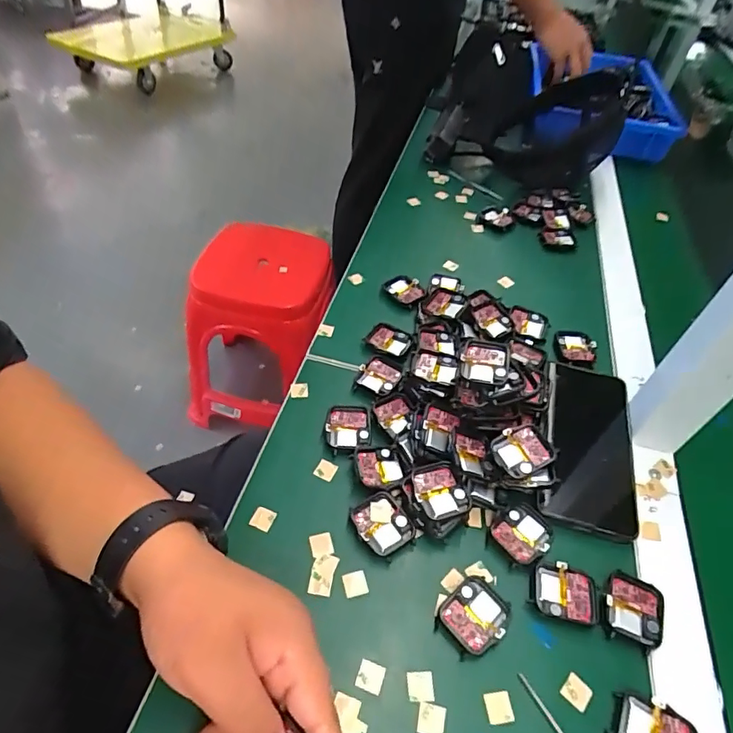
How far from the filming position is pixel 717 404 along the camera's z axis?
1.239 feet

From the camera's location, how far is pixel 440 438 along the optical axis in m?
0.390

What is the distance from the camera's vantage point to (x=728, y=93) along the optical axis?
1491 millimetres

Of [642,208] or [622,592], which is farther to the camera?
[642,208]

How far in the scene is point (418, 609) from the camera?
0.330m

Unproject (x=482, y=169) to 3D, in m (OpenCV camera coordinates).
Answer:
(0.184, -0.312, 0.777)

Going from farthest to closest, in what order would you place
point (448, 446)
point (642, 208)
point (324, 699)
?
point (642, 208)
point (448, 446)
point (324, 699)

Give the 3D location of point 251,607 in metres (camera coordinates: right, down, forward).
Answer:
(-0.060, 0.125, 0.255)

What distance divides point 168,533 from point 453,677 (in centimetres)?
19.6

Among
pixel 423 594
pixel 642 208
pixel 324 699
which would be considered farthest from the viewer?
pixel 642 208

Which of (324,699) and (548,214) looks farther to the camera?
(548,214)

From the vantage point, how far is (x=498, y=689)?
0.993 feet

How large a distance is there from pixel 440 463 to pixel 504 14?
1.087 metres

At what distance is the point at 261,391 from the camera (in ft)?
4.735

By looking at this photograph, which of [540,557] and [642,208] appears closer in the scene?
[540,557]

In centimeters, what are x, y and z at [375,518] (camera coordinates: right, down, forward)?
(0.6, 11.2, 36.3)

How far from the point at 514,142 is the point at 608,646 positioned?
2.393 ft

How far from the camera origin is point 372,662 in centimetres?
30.6

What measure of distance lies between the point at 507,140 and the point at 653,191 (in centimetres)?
39.7

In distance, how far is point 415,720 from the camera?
290 mm

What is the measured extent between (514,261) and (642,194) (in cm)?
55.6

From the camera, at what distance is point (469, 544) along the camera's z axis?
1.199 feet

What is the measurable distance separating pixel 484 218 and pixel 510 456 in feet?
1.283
